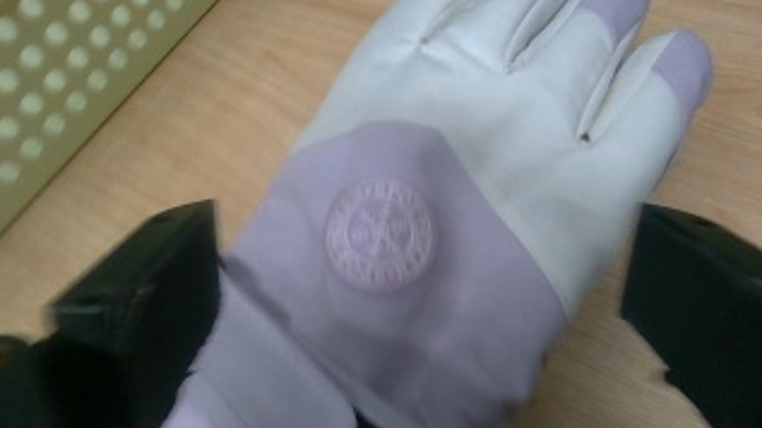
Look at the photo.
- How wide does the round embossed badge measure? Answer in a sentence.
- The round embossed badge is roughly 1.1 in across.
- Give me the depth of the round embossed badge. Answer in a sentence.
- The camera sees the round embossed badge at a depth of 5.2 in.
